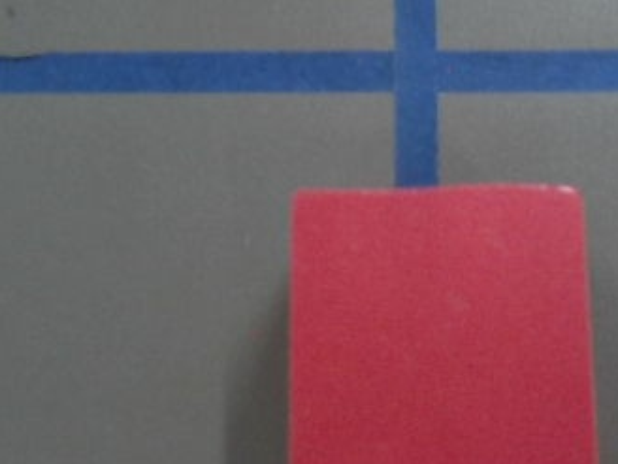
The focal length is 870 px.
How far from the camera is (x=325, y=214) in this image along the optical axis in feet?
0.50

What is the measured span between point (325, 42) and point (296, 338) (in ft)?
0.27

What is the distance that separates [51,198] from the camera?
20.7 centimetres

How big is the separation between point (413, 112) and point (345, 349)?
2.84 inches

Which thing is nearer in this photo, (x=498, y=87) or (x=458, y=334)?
(x=458, y=334)

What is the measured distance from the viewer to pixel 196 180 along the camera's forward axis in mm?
204

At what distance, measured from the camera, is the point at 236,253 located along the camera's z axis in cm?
20.1

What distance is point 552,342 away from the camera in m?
0.15

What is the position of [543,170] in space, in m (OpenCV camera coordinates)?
(0.054, -0.014, 0.197)

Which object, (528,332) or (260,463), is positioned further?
(260,463)

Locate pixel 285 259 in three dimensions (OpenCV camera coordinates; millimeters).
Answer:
(-5, 6, 200)

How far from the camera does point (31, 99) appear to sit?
210 mm

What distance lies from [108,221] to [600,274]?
0.11 meters

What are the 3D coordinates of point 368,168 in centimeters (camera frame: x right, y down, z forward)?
(1.4, -1.5, 20.0)

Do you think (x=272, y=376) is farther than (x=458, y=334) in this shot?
Yes

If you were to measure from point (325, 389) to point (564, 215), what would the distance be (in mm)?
51

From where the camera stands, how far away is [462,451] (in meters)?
0.14

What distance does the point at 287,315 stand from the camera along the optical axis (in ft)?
0.65

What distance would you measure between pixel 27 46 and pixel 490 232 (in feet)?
0.41

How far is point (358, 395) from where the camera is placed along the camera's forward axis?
149 mm

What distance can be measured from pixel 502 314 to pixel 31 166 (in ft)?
0.39
